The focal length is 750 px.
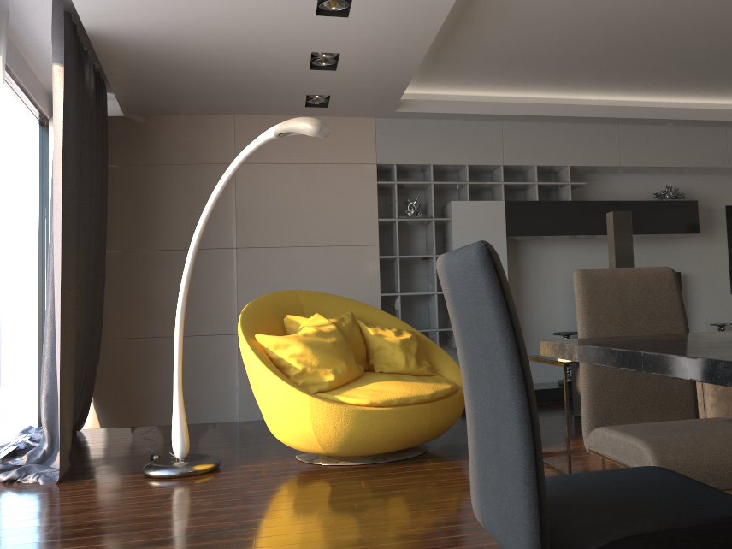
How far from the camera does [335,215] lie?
21.0ft

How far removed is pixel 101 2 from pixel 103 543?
105 inches

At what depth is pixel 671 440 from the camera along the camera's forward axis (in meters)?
1.89

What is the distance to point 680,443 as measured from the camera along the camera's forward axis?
74.0 inches

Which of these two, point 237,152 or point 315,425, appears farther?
point 237,152

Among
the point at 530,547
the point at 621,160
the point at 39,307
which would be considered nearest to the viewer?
the point at 530,547

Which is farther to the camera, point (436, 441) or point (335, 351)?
point (436, 441)

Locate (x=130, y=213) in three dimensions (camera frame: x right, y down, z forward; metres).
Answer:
(-1.87, -0.50, 6.37)

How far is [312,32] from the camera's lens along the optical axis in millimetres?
4482

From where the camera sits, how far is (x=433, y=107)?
20.8 feet

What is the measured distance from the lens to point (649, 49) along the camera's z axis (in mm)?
5249

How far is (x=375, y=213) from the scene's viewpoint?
254 inches

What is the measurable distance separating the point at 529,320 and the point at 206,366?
9.45 feet

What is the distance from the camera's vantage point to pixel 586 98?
21.6 ft

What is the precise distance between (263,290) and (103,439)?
5.19 feet

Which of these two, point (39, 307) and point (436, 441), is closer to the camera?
point (436, 441)

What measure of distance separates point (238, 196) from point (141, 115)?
1.02 metres

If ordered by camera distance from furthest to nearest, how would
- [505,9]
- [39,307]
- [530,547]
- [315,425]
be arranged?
1. [39,307]
2. [505,9]
3. [315,425]
4. [530,547]

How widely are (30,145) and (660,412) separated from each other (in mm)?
5171

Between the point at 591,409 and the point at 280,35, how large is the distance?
315cm

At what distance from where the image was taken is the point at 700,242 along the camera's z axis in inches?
282

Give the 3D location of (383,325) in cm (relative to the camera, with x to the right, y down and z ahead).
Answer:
(12, 35, 524)

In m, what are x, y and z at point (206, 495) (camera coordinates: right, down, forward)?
(-0.75, 1.05, 3.77)
